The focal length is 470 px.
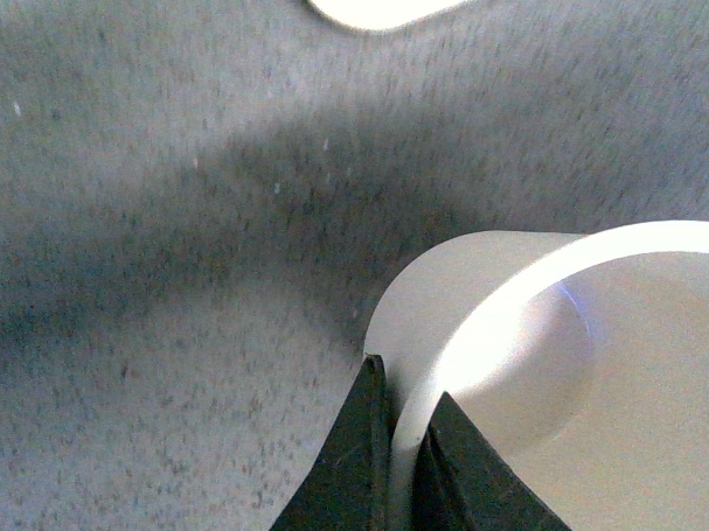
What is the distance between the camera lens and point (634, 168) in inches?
8.31

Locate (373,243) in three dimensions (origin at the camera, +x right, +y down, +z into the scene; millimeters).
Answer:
(8, -10, 204)

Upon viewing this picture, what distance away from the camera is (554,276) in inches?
2.89

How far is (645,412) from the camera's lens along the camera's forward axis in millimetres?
137

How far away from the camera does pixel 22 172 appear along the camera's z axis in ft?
0.673

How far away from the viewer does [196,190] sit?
20.5 cm

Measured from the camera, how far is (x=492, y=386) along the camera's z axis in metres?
0.171

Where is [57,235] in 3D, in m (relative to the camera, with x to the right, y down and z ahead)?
(-0.131, -0.013, 0.203)

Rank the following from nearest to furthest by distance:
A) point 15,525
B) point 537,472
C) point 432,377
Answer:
1. point 432,377
2. point 537,472
3. point 15,525

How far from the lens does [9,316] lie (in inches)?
7.87

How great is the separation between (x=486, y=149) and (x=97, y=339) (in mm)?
190

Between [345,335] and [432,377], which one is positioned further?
[345,335]

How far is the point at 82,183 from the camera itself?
0.672ft

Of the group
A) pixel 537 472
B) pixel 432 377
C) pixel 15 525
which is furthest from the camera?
pixel 15 525

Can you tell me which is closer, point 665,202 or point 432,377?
point 432,377

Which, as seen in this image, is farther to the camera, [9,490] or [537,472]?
[9,490]

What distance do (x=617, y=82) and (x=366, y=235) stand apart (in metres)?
0.135

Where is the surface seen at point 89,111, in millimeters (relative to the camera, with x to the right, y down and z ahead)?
(-120, -70, 208)

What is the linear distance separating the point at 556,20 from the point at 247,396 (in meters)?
0.219

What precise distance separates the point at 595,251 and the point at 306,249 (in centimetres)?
14.3

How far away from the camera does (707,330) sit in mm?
116

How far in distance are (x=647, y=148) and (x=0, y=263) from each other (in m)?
0.294

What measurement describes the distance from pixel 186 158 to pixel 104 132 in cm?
3.9
